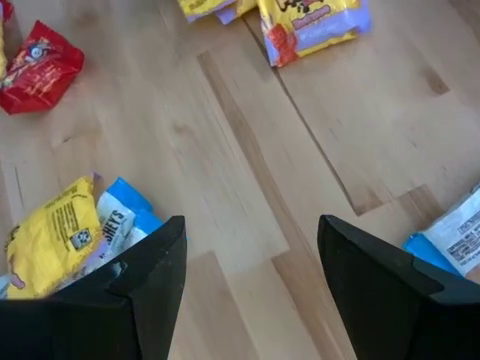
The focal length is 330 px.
What is the longest measurement of the red packet at column 46, row 65?
A) 115 mm
B) 72 mm
Answer: B)
Now find how far the red packet at column 46, row 65 is from the yellow packet at column 55, row 239.
A) 70 mm
B) 143 mm
C) 35 mm
D) 17 mm
Answer: B)
Find the depth of the yellow packet at column 55, row 239.
A) 194 mm
B) 98 mm
C) 50 mm
Answer: A)
